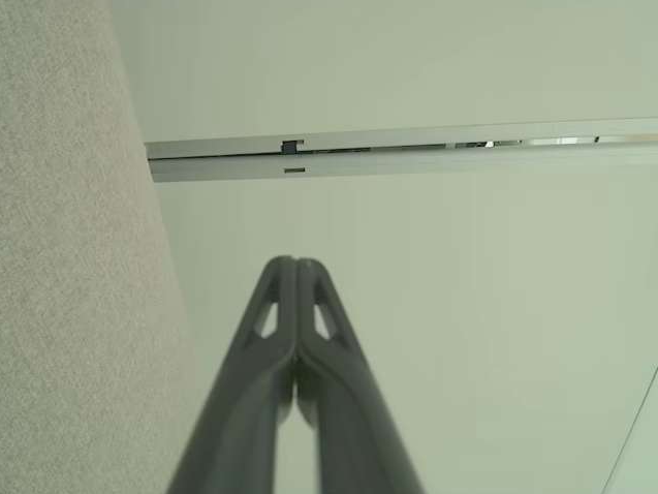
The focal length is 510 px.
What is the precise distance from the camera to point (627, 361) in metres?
1.081

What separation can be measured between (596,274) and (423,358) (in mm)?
362

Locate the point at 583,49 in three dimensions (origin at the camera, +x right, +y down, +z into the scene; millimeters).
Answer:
(365, -286, 755)

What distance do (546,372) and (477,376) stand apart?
0.141 metres

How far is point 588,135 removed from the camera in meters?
0.835

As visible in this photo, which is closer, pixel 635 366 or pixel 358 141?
pixel 358 141

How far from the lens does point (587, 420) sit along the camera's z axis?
117.6 cm

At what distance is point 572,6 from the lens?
723 millimetres

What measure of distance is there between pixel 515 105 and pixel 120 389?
2.306 ft

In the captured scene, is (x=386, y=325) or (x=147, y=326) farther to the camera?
(x=386, y=325)

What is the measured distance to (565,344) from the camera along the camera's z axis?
41.79 inches

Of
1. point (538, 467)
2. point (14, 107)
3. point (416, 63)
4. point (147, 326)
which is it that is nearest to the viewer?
point (14, 107)

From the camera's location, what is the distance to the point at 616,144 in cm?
84.0

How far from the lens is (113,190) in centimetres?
34.6

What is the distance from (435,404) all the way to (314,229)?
0.526 m

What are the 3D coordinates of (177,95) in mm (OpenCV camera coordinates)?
(-233, -235, 758)

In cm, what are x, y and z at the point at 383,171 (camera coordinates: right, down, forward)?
(9.0, -12.7, 84.8)

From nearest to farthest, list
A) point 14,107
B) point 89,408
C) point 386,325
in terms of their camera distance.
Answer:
point 14,107, point 89,408, point 386,325

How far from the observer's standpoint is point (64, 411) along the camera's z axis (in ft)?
0.889

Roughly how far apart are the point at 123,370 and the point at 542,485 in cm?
128.4

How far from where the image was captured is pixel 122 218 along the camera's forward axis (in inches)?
14.17

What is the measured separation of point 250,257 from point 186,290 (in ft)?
0.496

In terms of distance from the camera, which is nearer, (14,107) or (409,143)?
(14,107)
